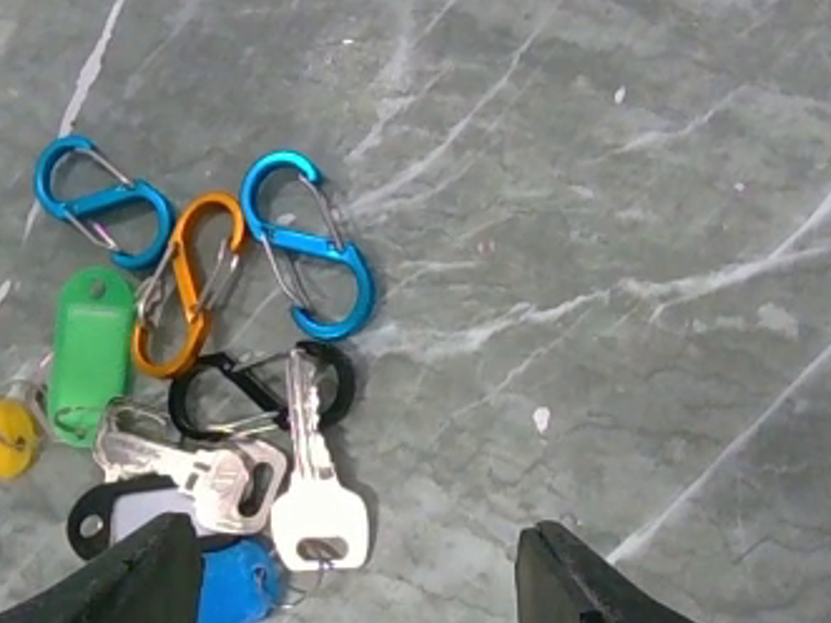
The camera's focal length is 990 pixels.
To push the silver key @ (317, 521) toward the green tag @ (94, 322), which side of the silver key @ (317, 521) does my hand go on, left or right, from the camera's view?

right

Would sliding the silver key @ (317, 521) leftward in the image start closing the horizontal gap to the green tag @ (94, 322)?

yes

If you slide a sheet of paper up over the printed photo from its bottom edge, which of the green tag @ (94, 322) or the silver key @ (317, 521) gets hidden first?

the silver key

